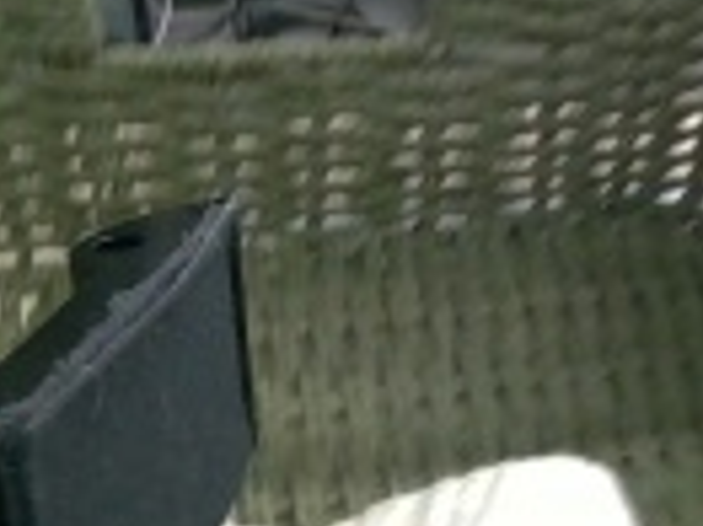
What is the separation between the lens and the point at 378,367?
0.306m

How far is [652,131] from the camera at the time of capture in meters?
0.325

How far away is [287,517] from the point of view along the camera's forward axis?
274 millimetres

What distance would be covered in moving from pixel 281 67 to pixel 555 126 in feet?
0.254

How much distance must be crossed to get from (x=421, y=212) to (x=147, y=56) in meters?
0.088

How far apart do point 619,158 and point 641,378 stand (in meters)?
0.068

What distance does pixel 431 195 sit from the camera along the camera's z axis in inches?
13.11

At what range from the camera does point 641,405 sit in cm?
29.4

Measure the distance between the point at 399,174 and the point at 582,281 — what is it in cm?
6.0

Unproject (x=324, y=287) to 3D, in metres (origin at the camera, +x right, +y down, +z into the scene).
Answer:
(-0.006, 0.006, 0.328)

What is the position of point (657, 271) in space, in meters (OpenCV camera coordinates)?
(0.089, 0.002, 0.330)

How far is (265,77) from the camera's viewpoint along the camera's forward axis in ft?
0.990

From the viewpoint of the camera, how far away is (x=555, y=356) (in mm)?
307

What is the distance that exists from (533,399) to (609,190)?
77 mm

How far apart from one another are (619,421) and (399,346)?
6.1 cm

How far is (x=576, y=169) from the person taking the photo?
0.331 m

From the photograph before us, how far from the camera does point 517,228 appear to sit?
342mm

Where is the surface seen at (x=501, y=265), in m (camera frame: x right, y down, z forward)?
(0.044, 0.001, 0.332)
